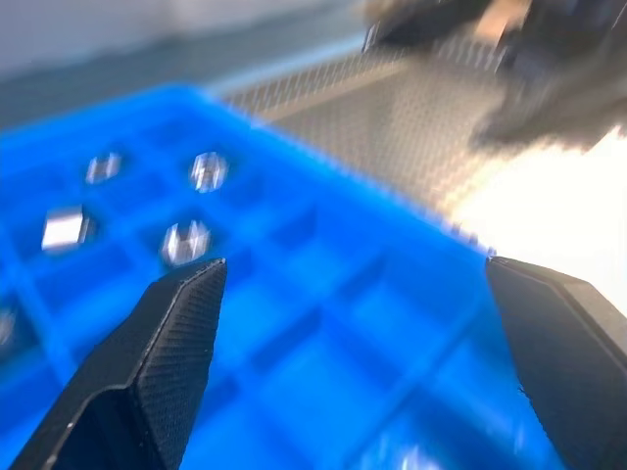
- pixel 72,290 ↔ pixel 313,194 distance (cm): 14.7
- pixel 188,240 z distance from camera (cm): 23.2
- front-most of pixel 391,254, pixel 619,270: pixel 391,254
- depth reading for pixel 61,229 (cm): 23.3
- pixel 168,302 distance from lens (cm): 7.3
